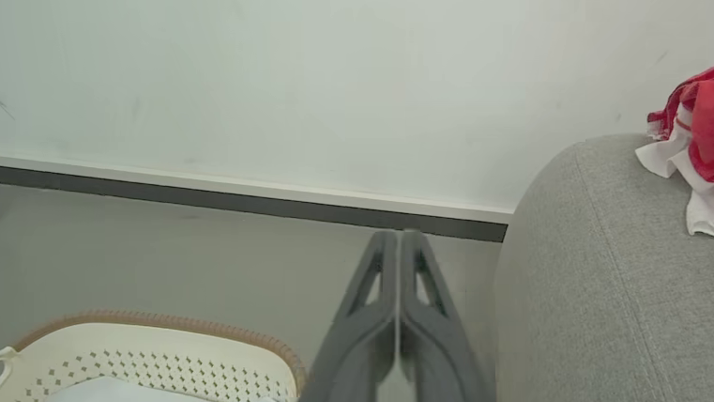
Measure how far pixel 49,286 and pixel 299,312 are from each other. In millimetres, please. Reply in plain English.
The real-world distance between pixel 49,286 and pixel 299,312 is approximately 390 mm.
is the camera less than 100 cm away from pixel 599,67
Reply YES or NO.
YES
